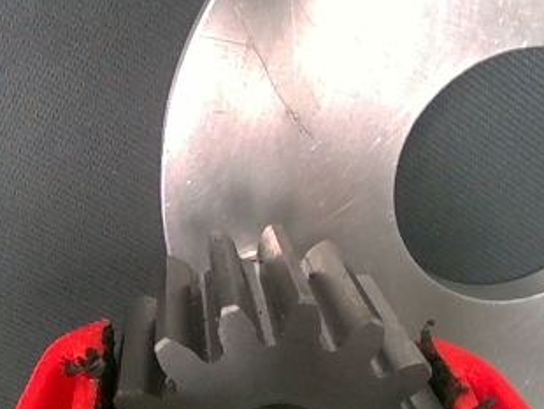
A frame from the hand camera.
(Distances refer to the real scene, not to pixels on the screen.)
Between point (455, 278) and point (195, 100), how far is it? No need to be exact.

7 cm

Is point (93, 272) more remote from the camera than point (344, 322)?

yes

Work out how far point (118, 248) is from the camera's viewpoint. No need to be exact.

Close to 14 cm.

